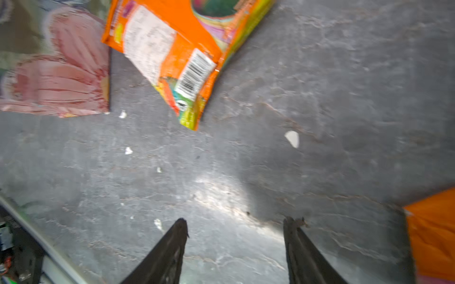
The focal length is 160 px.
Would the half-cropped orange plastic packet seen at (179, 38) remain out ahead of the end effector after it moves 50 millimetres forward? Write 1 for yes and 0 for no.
1
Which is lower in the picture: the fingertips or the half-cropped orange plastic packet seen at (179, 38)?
the fingertips
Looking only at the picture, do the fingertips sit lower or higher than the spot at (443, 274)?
higher
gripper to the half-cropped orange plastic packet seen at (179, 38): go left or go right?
left
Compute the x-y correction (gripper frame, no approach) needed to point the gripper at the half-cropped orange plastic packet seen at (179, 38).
left: 41 millimetres, up: 95 millimetres
